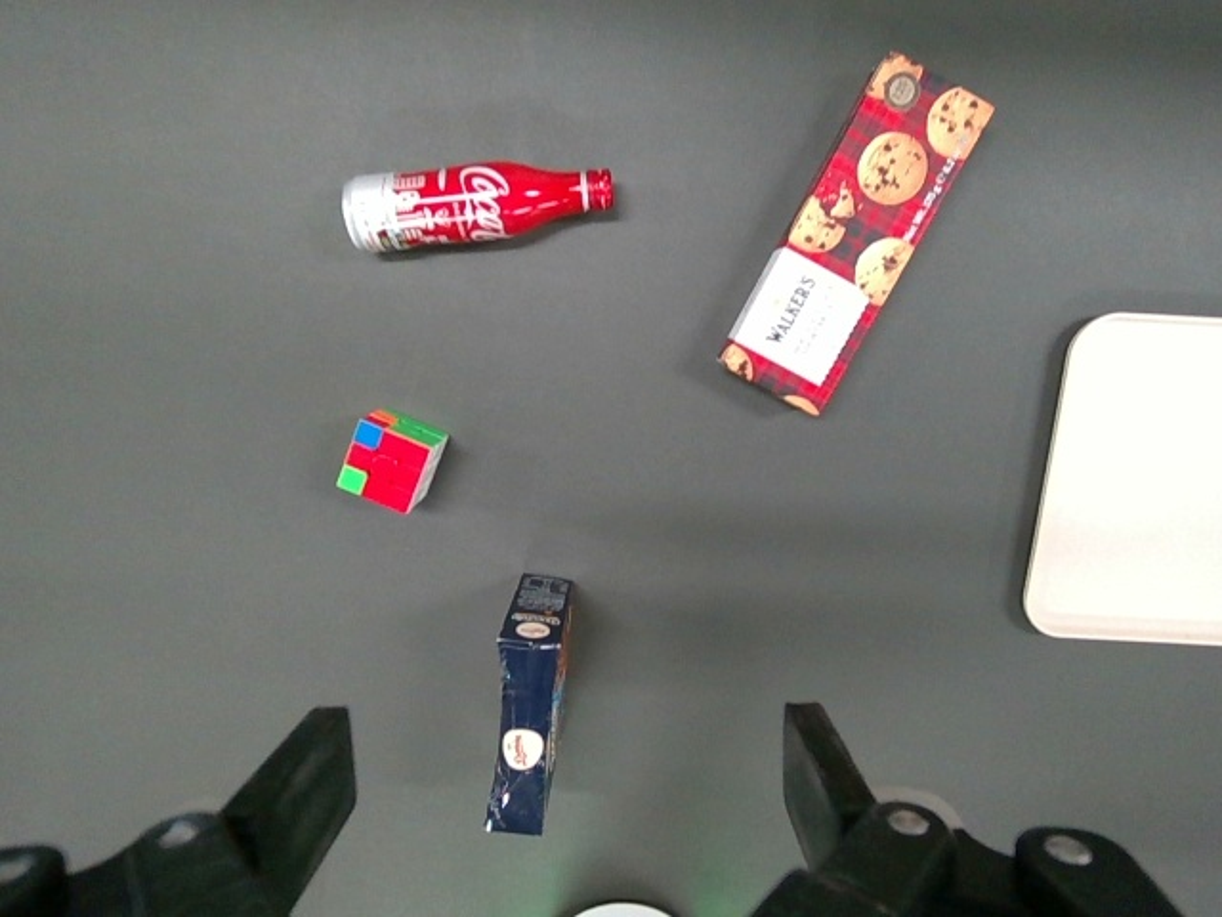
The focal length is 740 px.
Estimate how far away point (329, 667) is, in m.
0.603
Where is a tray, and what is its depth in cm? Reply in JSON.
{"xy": [1135, 476], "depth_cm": 55.8}
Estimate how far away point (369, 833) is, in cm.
64.5
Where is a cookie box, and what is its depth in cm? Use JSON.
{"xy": [531, 705], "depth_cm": 44.7}
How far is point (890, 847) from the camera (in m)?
0.097
